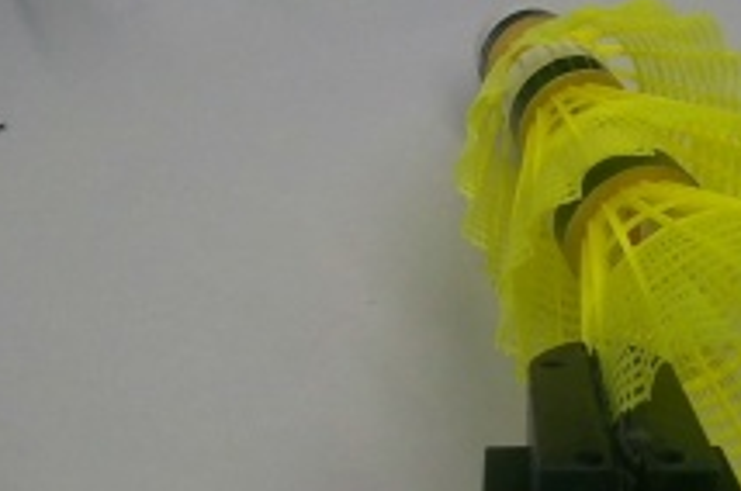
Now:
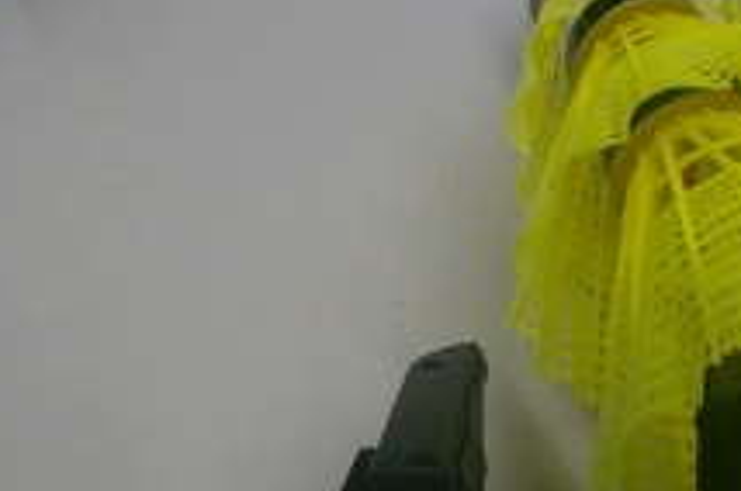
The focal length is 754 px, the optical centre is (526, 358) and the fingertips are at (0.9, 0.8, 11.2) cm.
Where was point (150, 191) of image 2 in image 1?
[157, 210]
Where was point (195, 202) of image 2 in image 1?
[196, 220]
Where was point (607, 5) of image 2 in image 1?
[543, 78]
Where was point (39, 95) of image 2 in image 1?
[56, 125]
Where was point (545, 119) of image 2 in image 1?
[489, 170]
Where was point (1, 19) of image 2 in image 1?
[19, 56]
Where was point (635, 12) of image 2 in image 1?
[566, 84]
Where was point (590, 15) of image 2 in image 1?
[530, 87]
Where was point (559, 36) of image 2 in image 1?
[503, 101]
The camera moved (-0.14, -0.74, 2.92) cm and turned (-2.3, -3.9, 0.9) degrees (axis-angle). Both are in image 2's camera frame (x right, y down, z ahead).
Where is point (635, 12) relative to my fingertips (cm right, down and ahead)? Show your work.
Match in image 1: (566, 84)
Lens distortion: small
Without the rotation = (566, 84) rotated by (2.3, 3.9, -0.9) degrees = (614, 46)
Parallax in y = 46 - 12 = 34 px
Pixels from centre = 46 - 358 = -312 px
Depth = (focal length * move down - pixels from centre * move ahead) / parallax = (754 * (-0.74) - (-312) * 2.92) / 34 = (-557.96 - (-911.04)) / 34 = 353.08 / 34 = 10.4 cm
Right of the camera = (x - centre x) * depth / focal length = (635 - 526) * 10.4 / 754 = 1.5 cm
Down from the camera = (y - centre y) * depth / focal length = (12 - 358) * 10.4 / 754 = -4.8 cm
From the fingertips = (right, down, depth) - fingertips = (1.5, -4.8, 10.4) - (0.9, 0.8, 11.2) = (0.6, -5.6, -0.8) cm
If I closed now, would that point be between the fingertips? no
